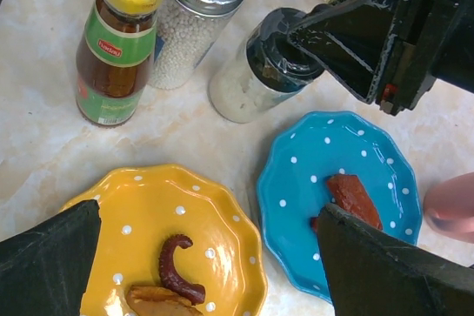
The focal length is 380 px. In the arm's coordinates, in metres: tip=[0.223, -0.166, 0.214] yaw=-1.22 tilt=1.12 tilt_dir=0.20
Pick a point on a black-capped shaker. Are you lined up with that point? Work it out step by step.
Black-capped shaker: at (256, 68)
Spot straight below the gripper: (137, 232)
Error right in the image ≈ 0.078 m
Error up in the image ≈ 0.128 m
Image right, in the arm's axes = (cos(yaw), sin(yaw)) = (cos(-1.22), sin(-1.22)) = (0.344, -0.939)
Image up, in the arm's axes = (-sin(yaw), cos(yaw)) = (0.939, 0.344)
Move = error right × image right + error up × image up = 0.078 × (0.344, -0.939) + 0.128 × (0.939, 0.344) = (0.147, -0.029) m
Goal = tip + move = (0.223, -0.166) + (0.147, -0.029) = (0.370, -0.195) m
Distance to move = √(0.147² + (-0.029)²) = 0.150 m
Lined up (within 0.02 m)? 0.150 ≥ 0.02, so no
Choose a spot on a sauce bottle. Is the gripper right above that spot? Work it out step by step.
Sauce bottle: at (116, 42)
Spot straight below the gripper: (137, 232)
Error right in the image ≈ -0.035 m
Error up in the image ≈ 0.096 m
Image right, in the arm's axes = (cos(yaw), sin(yaw)) = (cos(-1.22), sin(-1.22)) = (0.344, -0.939)
Image up, in the arm's axes = (-sin(yaw), cos(yaw)) = (0.939, 0.344)
Move = error right × image right + error up × image up = -0.035 × (0.344, -0.939) + 0.096 × (0.939, 0.344) = (0.078, 0.066) m
Goal = tip + move = (0.223, -0.166) + (0.078, 0.066) = (0.301, -0.100) m
Distance to move = √(0.078² + 0.066²) = 0.102 m
Lined up (within 0.02 m)? 0.102 ≥ 0.02, so no
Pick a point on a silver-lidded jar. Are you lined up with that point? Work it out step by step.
Silver-lidded jar: at (198, 16)
Spot straight below the gripper: (137, 232)
Error right in the image ≈ 0.015 m
Error up in the image ≈ 0.131 m
Image right, in the arm's axes = (cos(yaw), sin(yaw)) = (cos(-1.22), sin(-1.22)) = (0.344, -0.939)
Image up, in the arm's axes = (-sin(yaw), cos(yaw)) = (0.939, 0.344)
Move = error right × image right + error up × image up = 0.015 × (0.344, -0.939) + 0.131 × (0.939, 0.344) = (0.128, 0.031) m
Goal = tip + move = (0.223, -0.166) + (0.128, 0.031) = (0.351, -0.135) m
Distance to move = √(0.128² + 0.031²) = 0.132 m
Lined up (within 0.02 m)? 0.132 ≥ 0.02, so no
